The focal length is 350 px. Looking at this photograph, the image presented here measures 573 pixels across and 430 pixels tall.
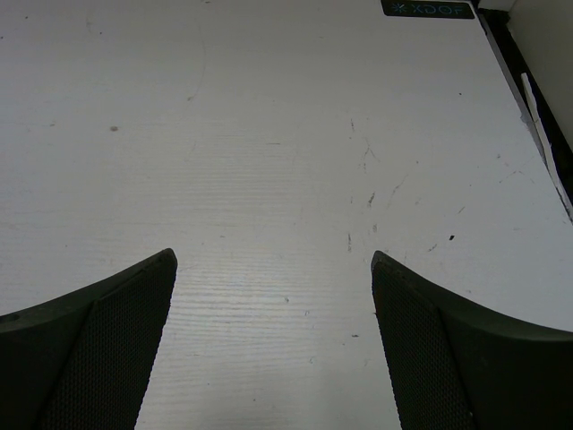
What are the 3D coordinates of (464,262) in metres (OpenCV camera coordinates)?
(0.136, 0.033, 0.267)

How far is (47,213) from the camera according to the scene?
27.1 centimetres

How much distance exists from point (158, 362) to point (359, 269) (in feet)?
0.499

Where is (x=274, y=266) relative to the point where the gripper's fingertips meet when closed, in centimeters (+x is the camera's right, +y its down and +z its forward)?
(-0.3, 1.7, 11.0)

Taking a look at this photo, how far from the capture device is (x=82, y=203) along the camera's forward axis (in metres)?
0.276

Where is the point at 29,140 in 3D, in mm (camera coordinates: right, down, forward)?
(-225, -70, 303)

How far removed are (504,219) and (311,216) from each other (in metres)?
0.161

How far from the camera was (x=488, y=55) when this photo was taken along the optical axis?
385 millimetres

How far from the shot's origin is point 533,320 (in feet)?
0.817

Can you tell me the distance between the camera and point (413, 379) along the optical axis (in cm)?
9.8

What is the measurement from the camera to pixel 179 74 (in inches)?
13.73

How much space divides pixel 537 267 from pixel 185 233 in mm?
273

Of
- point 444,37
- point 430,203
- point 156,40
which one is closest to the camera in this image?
point 430,203

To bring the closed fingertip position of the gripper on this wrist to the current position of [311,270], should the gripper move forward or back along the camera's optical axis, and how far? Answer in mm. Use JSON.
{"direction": "forward", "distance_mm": 110}

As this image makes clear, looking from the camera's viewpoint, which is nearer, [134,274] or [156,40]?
[134,274]

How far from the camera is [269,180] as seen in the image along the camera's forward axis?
0.966 ft

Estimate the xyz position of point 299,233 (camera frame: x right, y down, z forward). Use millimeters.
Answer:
(10, 10, 273)

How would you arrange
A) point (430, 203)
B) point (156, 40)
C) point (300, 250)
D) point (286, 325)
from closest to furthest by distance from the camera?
point (286, 325) → point (300, 250) → point (430, 203) → point (156, 40)

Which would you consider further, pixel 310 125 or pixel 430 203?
pixel 310 125

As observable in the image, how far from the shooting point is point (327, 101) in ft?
1.116

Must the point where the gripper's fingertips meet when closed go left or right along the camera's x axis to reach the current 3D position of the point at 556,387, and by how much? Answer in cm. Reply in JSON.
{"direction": "right", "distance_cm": 4.5}

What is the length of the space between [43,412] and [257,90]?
320mm

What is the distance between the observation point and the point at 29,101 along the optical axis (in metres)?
0.324

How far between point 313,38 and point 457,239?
0.264 metres

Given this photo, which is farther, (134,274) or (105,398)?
(134,274)

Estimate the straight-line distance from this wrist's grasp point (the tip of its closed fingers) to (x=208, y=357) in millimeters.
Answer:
116

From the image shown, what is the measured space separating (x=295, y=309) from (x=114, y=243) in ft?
0.473
